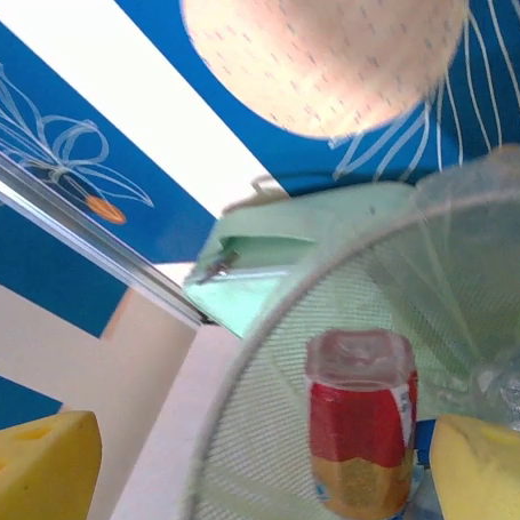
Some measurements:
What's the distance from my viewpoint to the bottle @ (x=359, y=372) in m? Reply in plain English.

About 0.220 metres.

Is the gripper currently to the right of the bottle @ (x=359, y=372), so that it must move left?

Nope.

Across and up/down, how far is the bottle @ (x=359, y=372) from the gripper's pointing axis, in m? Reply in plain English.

It's 0.046 metres right and 0.069 metres down in the gripper's frame.

